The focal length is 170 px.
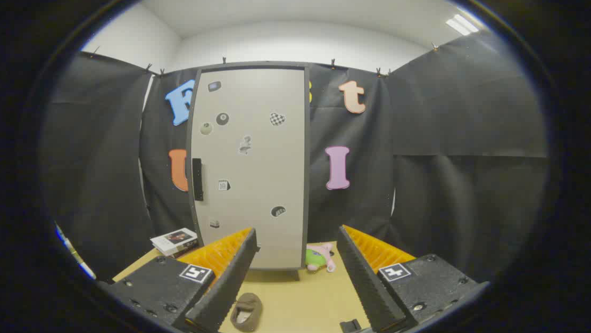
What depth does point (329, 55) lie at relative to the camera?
115.2 cm

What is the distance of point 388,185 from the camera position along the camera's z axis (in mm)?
1125

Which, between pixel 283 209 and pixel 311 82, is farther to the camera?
pixel 311 82

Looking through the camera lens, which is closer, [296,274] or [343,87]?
[296,274]

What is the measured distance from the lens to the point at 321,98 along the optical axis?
1.132 m

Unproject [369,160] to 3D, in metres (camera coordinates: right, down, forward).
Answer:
(0.533, -0.050, 1.154)

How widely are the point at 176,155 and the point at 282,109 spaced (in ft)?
3.180

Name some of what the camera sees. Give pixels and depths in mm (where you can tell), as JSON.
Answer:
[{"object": "light wooden tabletop", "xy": [297, 304]}, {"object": "black vertical handle", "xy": [197, 179], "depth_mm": 480}, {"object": "single brown soft slipper", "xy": [246, 313]}, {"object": "small square black-and-white marker", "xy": [196, 274]}, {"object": "tall pale grey shoe cabinet", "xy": [257, 171], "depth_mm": 510}]

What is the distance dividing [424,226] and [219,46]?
2.381 metres

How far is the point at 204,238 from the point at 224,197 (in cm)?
21.3

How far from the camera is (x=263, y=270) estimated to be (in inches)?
21.28

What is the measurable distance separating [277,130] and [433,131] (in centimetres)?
94.3

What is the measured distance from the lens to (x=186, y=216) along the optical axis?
1.020m

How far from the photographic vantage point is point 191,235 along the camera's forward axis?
741 mm

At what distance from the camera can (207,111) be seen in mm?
475

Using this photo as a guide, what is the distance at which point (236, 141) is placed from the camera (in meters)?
0.496

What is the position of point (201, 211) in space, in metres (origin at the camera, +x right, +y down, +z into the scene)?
(-0.314, 0.175, 0.494)
